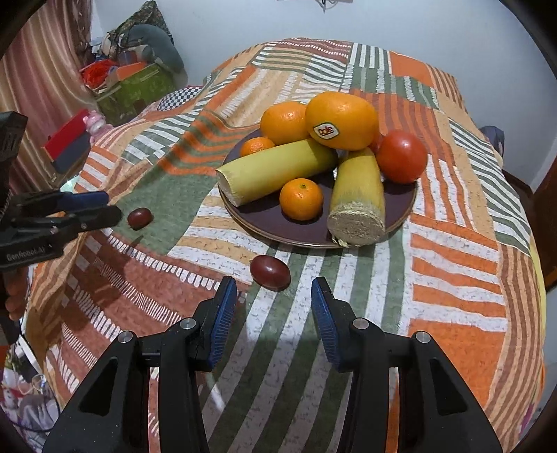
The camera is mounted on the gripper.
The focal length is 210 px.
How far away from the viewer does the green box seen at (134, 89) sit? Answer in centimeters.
Roughly 91 cm.
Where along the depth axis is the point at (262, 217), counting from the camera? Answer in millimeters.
170 mm.
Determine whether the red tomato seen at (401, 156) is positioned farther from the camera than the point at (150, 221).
No.
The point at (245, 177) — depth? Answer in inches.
Roughly 6 in from the viewpoint.
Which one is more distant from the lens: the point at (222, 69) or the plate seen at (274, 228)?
The point at (222, 69) is farther.
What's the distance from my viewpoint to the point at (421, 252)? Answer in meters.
Depth: 0.14 m.
